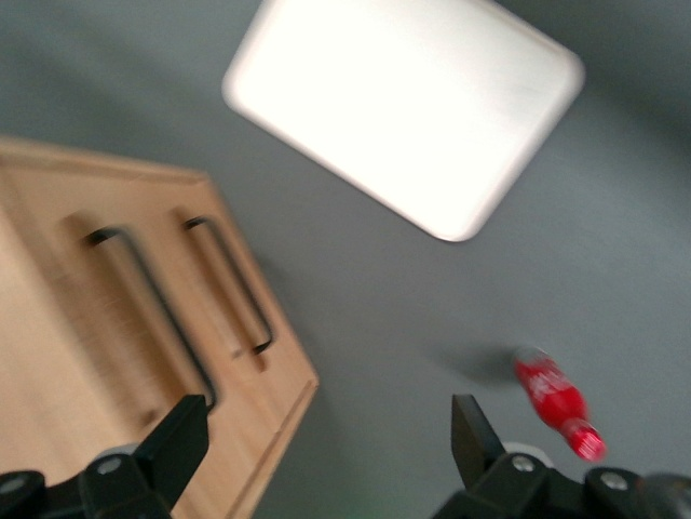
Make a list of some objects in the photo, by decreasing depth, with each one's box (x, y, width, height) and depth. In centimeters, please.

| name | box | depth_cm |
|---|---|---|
| white rectangular tray | [222, 0, 361, 241] | 53.1 |
| red soda bottle | [514, 347, 93, 115] | 44.6 |
| wooden cabinet | [0, 138, 317, 380] | 34.2 |

